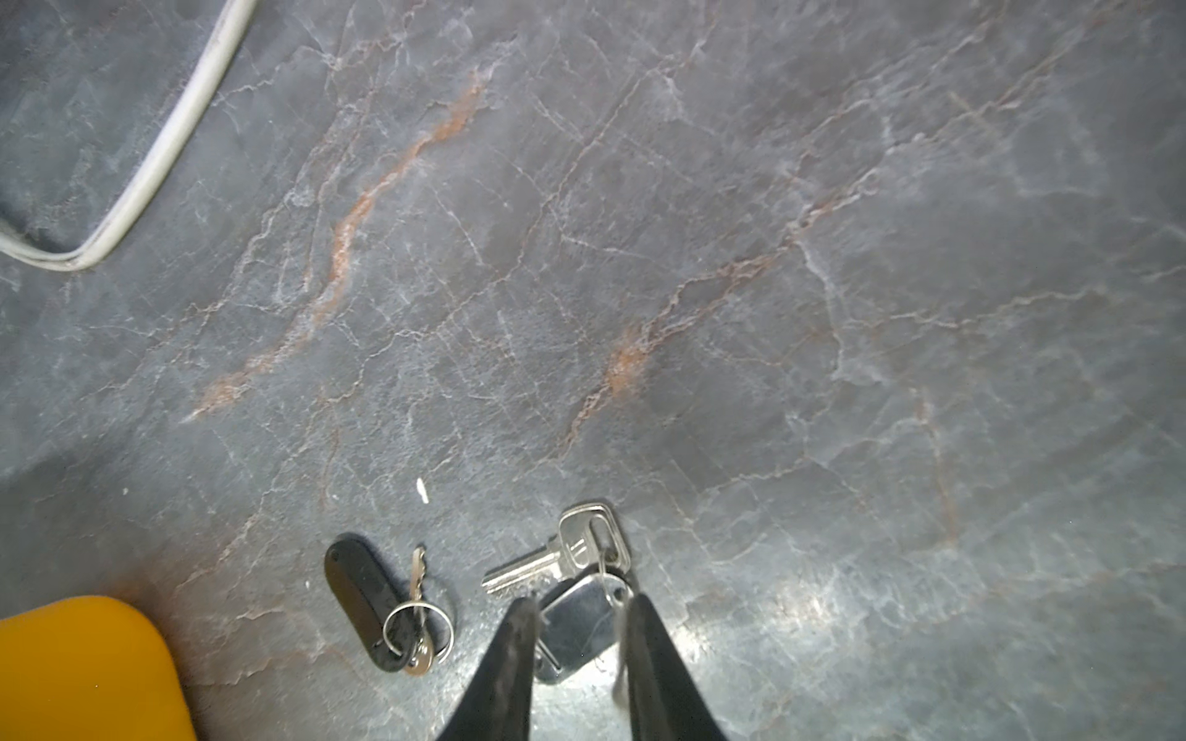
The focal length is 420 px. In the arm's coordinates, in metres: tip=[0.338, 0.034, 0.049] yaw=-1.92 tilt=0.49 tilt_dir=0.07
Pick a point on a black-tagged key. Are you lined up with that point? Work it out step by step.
Black-tagged key: at (364, 590)
Where the gripper would land: (610, 532)
Gap right in the picture: about -0.090 m
Gap up in the picture: about -0.027 m
Picture right, in the arm's axes = (cos(yaw), sin(yaw)) = (cos(-1.92), sin(-1.92)) = (-0.342, -0.940)
Picture up, in the arm's axes = (-sin(yaw), cos(yaw)) = (0.940, -0.342)
Move = gap right * picture right + gap up * picture up = -0.090 * (-0.342, -0.940) + (-0.027) * (0.940, -0.342) = (0.005, 0.094) m
Goal = tip + move = (0.338, 0.034) + (0.005, 0.094) = (0.343, 0.128) m
Distance to move = sqrt(0.005^2 + 0.094^2) = 0.094 m
Lined up (within 0.02 m)? 0.094 >= 0.02, so no
